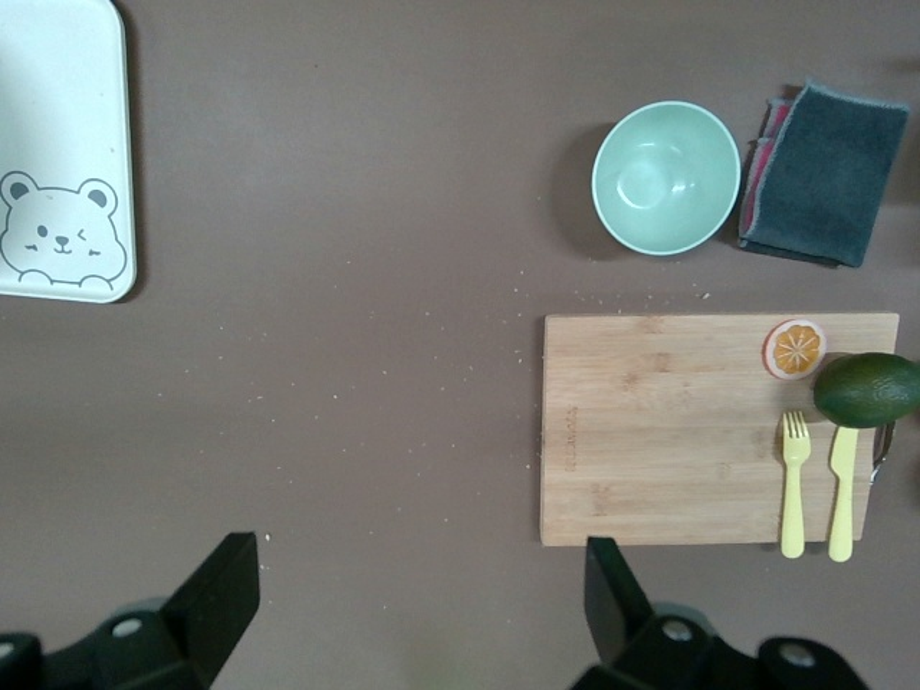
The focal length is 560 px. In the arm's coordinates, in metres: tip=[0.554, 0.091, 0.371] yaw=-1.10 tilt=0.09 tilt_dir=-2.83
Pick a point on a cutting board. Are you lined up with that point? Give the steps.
Cutting board: at (663, 406)
Spot straight below the gripper: (453, 330)
Offset right in the image ≈ 0.199 m
Offset up in the image ≈ -0.071 m
Image right, in the arm's axes = (cos(yaw), sin(yaw)) = (cos(-1.10), sin(-1.10)) = (0.454, -0.891)
Image up, in the arm's axes = (-sin(yaw), cos(yaw)) = (0.891, 0.454)
Move = offset right * image right + offset up * image up = 0.199 * (0.454, -0.891) + (-0.071) * (0.891, 0.454) = (0.027, -0.210) m
New position = tip + move = (0.554, 0.091) + (0.027, -0.210) = (0.581, -0.119) m
Length of the move = sqrt(0.027^2 + (-0.210)^2) = 0.212 m
Lined up (within 0.02 m)? 0.212 >= 0.02, so no
